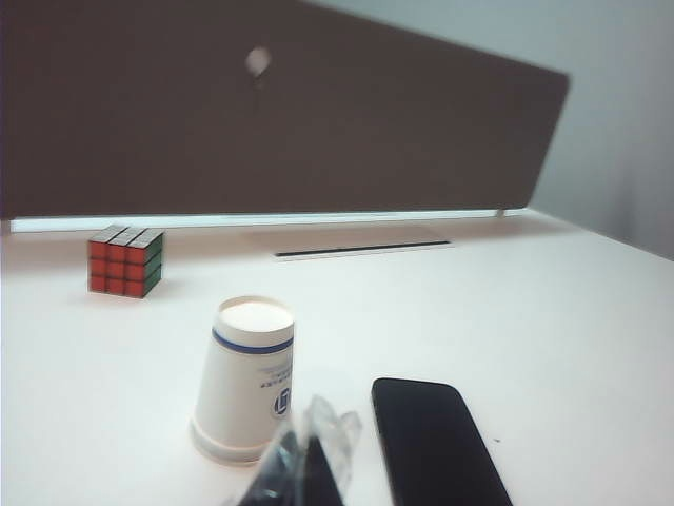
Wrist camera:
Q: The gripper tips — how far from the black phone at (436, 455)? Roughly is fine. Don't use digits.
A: twenty-nine centimetres
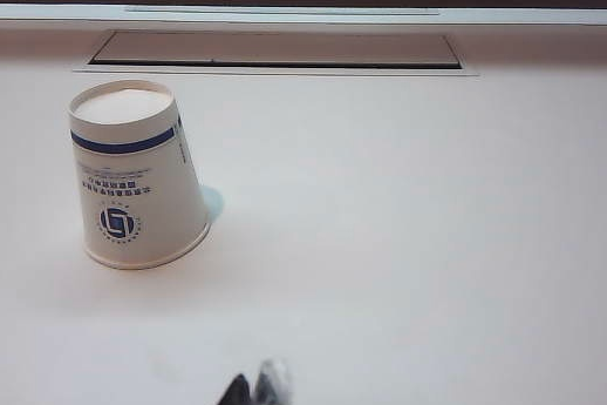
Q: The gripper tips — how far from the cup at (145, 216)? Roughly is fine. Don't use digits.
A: twenty-one centimetres
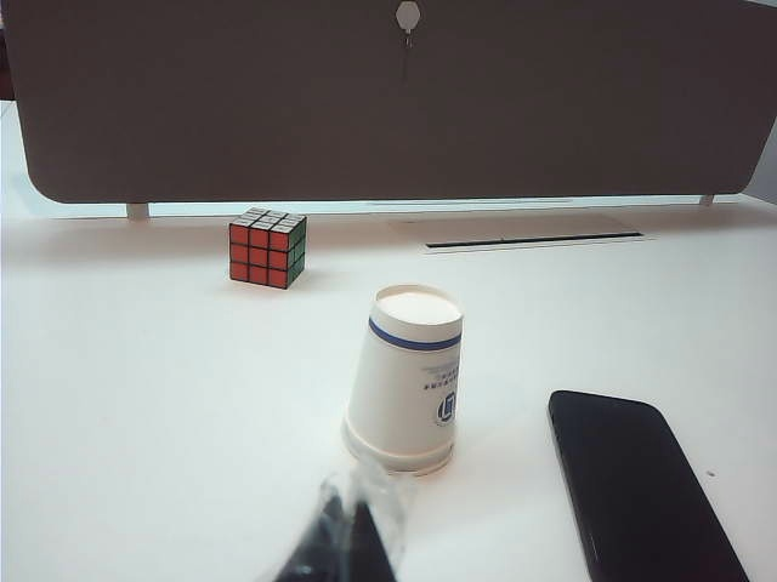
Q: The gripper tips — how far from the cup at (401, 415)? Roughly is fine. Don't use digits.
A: twenty-two centimetres
